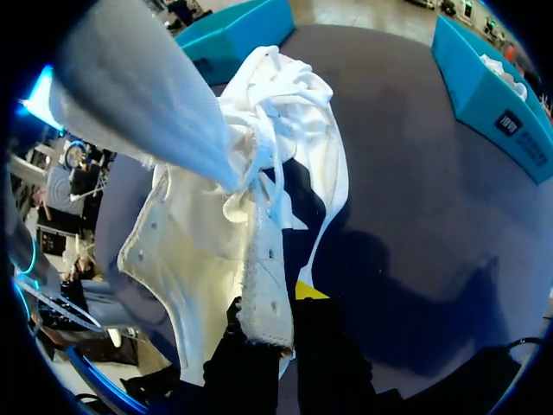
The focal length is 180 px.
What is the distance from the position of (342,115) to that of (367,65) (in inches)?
6.50

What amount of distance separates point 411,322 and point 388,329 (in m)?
0.03

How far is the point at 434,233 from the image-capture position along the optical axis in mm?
178

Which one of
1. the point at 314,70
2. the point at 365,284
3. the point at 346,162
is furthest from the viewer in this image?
the point at 314,70

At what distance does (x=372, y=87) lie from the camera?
0.773ft

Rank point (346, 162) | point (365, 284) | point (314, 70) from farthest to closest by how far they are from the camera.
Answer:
point (314, 70) → point (346, 162) → point (365, 284)

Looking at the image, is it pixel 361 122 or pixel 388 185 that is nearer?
pixel 388 185

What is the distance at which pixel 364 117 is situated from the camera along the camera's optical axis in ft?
0.75

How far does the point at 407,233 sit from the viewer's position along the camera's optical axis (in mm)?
188

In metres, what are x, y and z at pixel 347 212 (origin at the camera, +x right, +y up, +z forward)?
(0.072, 0.000, 0.213)

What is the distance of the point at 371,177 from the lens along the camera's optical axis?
213mm

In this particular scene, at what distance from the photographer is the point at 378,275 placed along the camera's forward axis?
7.45 inches

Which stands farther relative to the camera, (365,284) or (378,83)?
(378,83)

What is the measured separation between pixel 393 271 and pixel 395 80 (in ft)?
1.07

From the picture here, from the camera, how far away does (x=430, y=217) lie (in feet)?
0.60

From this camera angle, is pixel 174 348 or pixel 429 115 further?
pixel 174 348

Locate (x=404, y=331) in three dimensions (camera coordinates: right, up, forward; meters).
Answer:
(0.151, -0.154, 0.162)

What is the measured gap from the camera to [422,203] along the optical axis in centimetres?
18.9

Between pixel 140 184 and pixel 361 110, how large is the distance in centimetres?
50.4

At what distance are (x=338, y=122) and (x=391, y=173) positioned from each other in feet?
0.35

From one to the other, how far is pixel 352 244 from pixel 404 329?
14.2 centimetres

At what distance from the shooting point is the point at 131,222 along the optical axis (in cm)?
32.6

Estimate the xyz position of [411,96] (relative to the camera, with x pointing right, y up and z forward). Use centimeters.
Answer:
(21.6, 20.4, 21.5)
